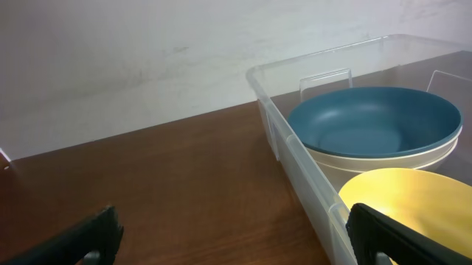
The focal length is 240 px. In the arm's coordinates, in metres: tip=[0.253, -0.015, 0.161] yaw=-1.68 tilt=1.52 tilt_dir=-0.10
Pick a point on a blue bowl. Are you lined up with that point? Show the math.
Blue bowl: pixel (374, 132)
Where the gripper would land, going straight down: below the image
Error right in the image ≈ 0.189 m
Error up in the image ≈ 0.256 m
Image right, in the arm's axes = (cos(yaw), sin(yaw)) = (cos(-1.68), sin(-1.68)) = (-0.109, -0.994)
Image up, in the arm's axes = (-sin(yaw), cos(yaw)) = (0.994, -0.109)
Move = error right × image right + error up × image up = 0.189 × (-0.109, -0.994) + 0.256 × (0.994, -0.109) = (0.234, -0.216) m
Goal = tip + move = (0.253, -0.015) + (0.234, -0.216) = (0.487, -0.231) m
Length of the move = √(0.234² + (-0.216)²) = 0.318 m
Lined up (within 0.02 m)? 0.318 ≥ 0.02, so no
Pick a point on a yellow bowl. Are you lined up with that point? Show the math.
Yellow bowl: pixel (409, 199)
Where the gripper would land, going straight down: below the image
Error right in the image ≈ 0.152 m
Error up in the image ≈ 0.109 m
Image right, in the arm's axes = (cos(yaw), sin(yaw)) = (cos(-1.68), sin(-1.68)) = (-0.109, -0.994)
Image up, in the arm's axes = (-sin(yaw), cos(yaw)) = (0.994, -0.109)
Move = error right × image right + error up × image up = 0.152 × (-0.109, -0.994) + 0.109 × (0.994, -0.109) = (0.092, -0.163) m
Goal = tip + move = (0.253, -0.015) + (0.092, -0.163) = (0.345, -0.178) m
Length of the move = √(0.092² + (-0.163)²) = 0.187 m
Lined up (within 0.02 m)? 0.187 ≥ 0.02, so no
